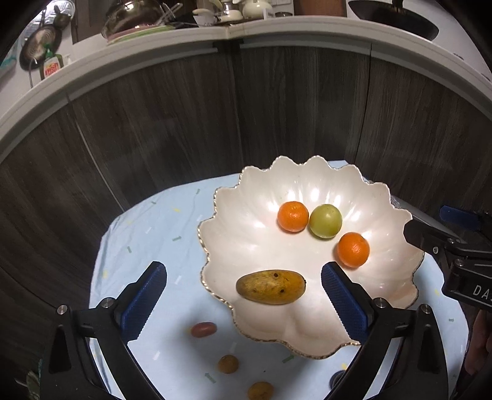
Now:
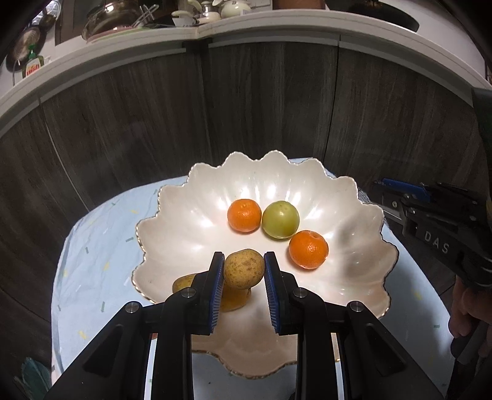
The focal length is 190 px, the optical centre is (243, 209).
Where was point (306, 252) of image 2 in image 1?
[352, 253]
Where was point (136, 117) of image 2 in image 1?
[171, 115]
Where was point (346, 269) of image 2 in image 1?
[383, 266]
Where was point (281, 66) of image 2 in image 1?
[315, 69]
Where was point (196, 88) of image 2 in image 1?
[228, 86]
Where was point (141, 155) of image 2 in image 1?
[176, 153]
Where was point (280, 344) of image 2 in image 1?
[330, 331]
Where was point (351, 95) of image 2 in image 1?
[382, 102]
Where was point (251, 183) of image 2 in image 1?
[296, 186]
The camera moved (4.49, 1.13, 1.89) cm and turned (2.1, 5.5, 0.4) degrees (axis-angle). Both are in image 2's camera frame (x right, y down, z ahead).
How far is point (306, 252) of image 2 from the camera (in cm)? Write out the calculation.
Match in image 1: (352, 253)
Lens distortion: too large to triangulate
Estimated depth ≈ 19.1 cm
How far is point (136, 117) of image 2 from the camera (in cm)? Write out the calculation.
Match in image 1: (171, 115)
Lens distortion: too large to triangulate
Estimated depth ≈ 37.0 cm
